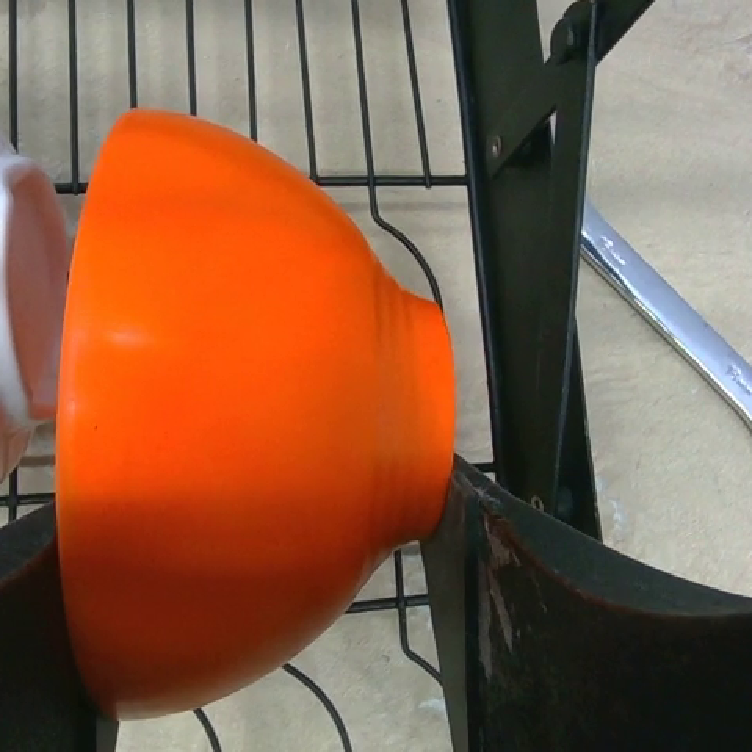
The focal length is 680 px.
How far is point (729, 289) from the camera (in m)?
0.243
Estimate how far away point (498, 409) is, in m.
0.194
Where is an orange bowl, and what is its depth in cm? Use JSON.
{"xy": [257, 372], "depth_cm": 9.0}
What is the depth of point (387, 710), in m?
0.211
